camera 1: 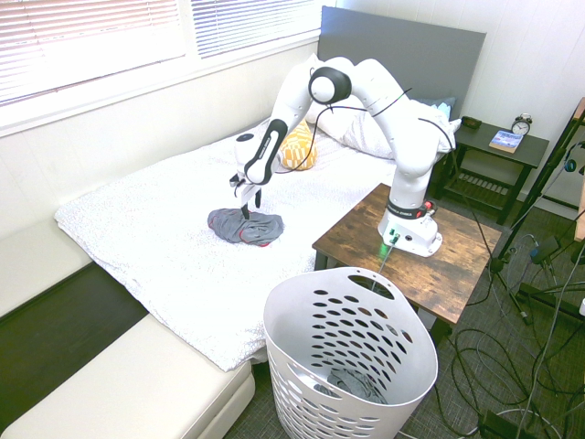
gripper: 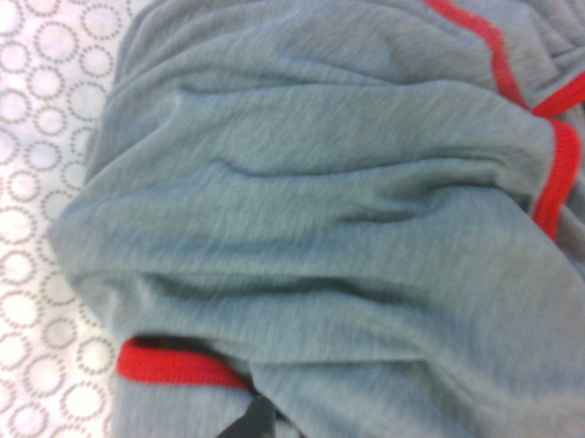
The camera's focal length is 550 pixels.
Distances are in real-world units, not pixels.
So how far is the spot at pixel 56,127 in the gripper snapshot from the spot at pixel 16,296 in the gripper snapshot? About 0.057 meters
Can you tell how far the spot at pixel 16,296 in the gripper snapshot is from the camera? About 0.182 meters
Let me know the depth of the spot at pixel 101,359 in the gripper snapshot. About 0.184 meters
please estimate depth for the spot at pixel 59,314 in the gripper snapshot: About 0.183 meters
